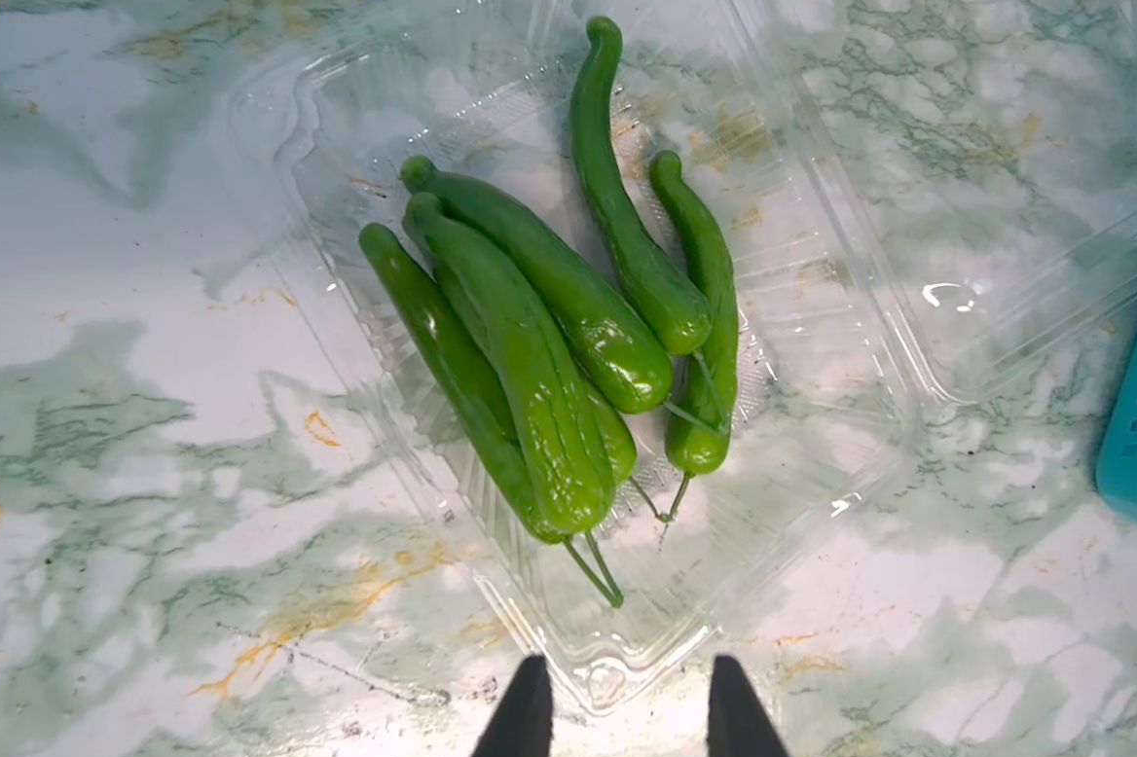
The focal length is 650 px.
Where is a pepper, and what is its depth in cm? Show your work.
Pixel: (620, 351)
Endpoints: (450, 173), (663, 401)
Apparent size = √((663 - 450)² + (401 - 173)²) = 312 px
True size ≈ 9.0 cm
Distance from the camera = focal length × true size / apparent size = 650 × 9.0 / 312 = 18.8 cm
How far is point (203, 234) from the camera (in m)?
0.19
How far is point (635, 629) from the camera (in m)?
0.23
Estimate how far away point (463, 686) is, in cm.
20.9
